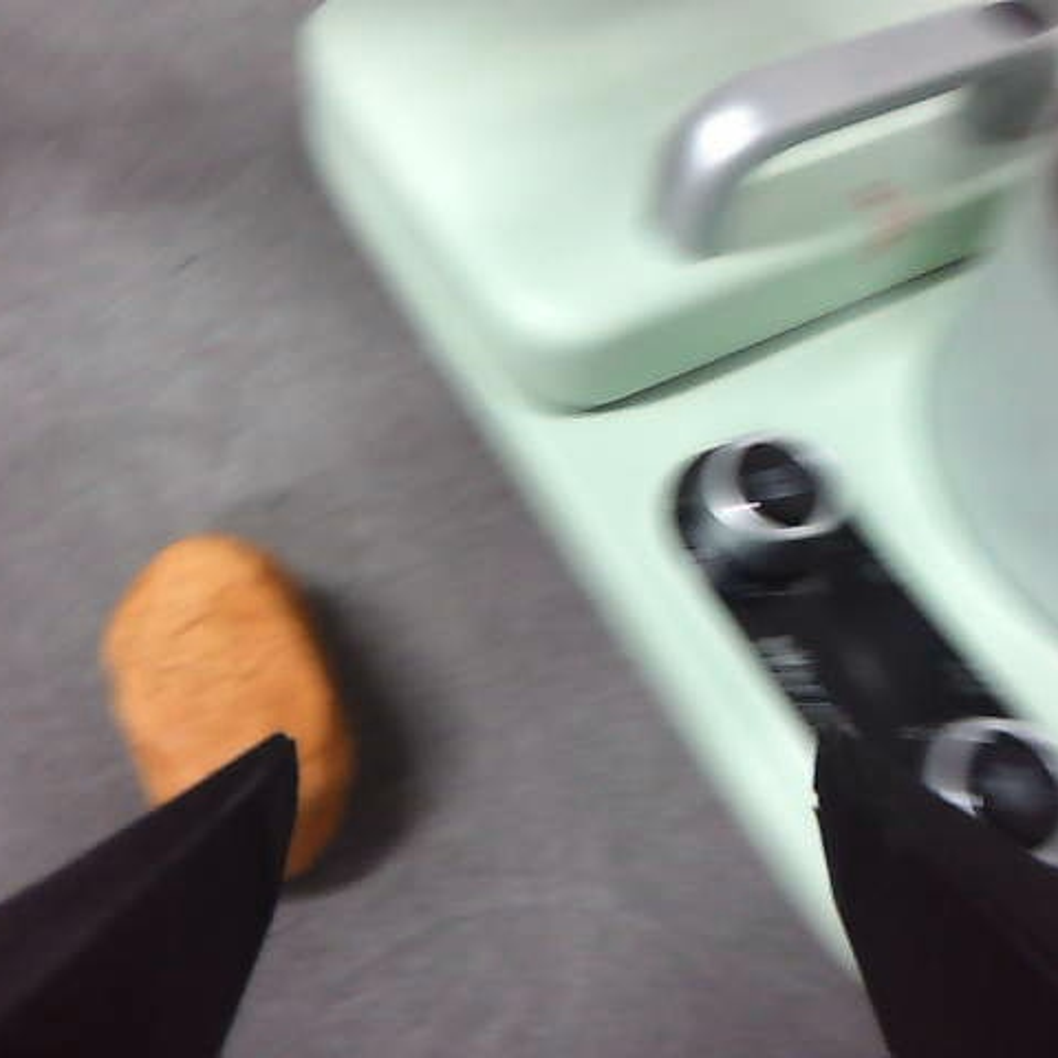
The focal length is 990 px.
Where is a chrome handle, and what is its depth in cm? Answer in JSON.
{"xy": [995, 49], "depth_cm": 26.0}
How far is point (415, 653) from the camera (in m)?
0.30
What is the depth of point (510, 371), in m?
0.27
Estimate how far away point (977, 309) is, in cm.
25.6
